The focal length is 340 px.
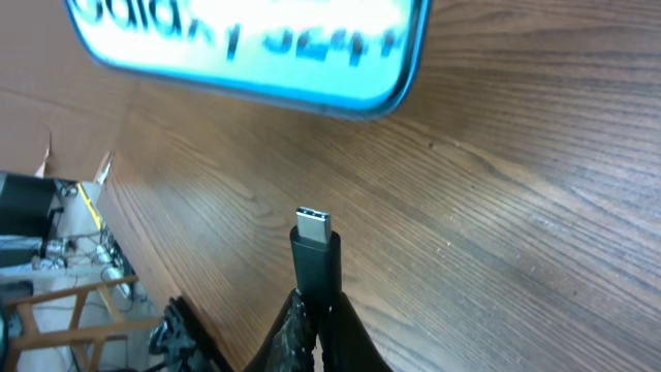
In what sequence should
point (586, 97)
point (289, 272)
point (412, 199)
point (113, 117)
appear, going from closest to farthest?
point (586, 97)
point (412, 199)
point (289, 272)
point (113, 117)

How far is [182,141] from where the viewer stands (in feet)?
1.852

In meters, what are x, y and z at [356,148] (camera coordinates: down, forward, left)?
(-0.039, 0.360, -0.031)

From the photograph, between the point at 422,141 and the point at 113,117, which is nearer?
the point at 422,141

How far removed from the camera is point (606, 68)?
244 mm

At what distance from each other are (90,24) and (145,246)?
1.989ft

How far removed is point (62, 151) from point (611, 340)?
0.833 m

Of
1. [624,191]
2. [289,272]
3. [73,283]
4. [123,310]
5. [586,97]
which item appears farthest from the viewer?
[73,283]

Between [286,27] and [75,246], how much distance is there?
10.632 feet

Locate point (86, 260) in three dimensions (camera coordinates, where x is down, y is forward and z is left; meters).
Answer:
(0.554, 2.418, 1.757)

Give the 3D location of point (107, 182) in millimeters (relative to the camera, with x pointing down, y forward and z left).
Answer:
(-5, 718, 474)

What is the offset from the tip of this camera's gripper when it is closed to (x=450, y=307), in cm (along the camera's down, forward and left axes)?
(6.9, 18.9, -10.5)

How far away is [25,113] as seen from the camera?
0.566 meters

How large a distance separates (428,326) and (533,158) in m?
0.165

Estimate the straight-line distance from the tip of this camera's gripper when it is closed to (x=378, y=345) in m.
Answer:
0.255

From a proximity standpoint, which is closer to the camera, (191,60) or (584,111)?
(191,60)

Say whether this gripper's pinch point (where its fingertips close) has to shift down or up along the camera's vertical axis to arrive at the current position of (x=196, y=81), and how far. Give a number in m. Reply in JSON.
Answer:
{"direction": "up", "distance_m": 0.056}

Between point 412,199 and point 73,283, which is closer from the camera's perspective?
point 412,199

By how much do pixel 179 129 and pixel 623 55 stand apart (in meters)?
0.578

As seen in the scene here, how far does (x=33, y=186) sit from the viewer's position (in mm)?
2965

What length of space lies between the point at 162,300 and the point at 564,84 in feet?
1.942

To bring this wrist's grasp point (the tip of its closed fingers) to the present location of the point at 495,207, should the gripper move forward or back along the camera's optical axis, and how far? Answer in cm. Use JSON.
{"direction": "forward", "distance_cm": 18.0}

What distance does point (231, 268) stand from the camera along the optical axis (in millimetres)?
450

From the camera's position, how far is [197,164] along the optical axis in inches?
20.81

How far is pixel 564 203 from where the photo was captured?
9.75 inches

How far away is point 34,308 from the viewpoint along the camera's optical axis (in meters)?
1.784

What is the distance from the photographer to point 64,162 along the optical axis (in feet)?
2.147
